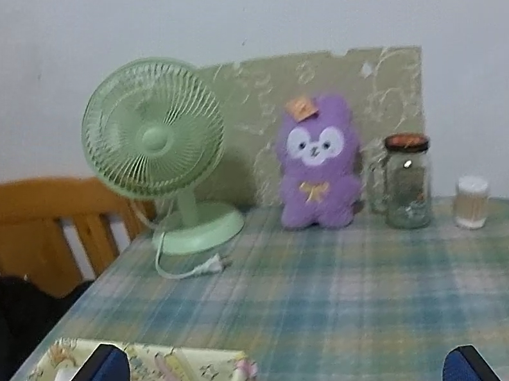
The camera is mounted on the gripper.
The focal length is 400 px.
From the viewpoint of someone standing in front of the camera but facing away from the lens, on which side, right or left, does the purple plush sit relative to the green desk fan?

Right.

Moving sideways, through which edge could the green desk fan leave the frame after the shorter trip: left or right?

Left.

